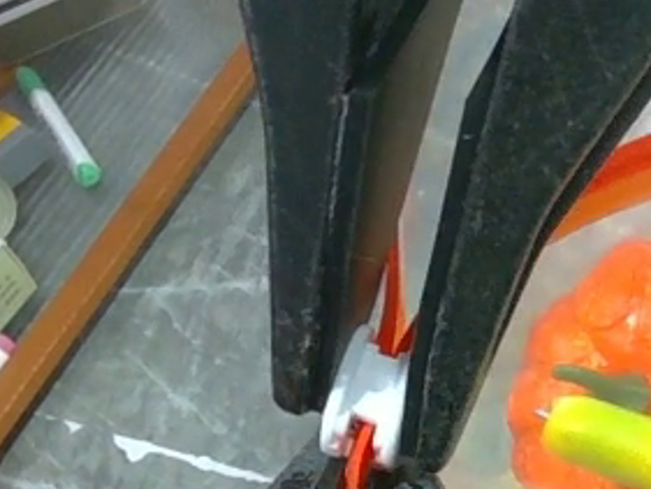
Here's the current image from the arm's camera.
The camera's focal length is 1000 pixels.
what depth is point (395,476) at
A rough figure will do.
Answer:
~12 centimetres.
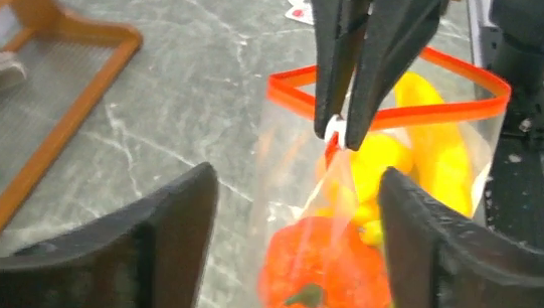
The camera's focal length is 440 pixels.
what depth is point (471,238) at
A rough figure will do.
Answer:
~8 centimetres.
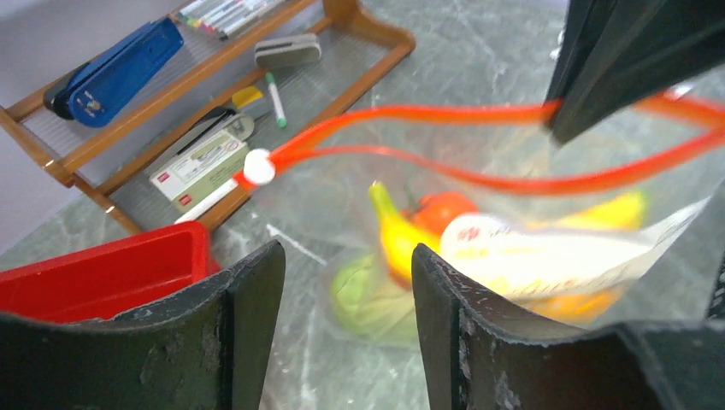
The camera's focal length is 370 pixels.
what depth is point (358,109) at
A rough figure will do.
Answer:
~55 centimetres.
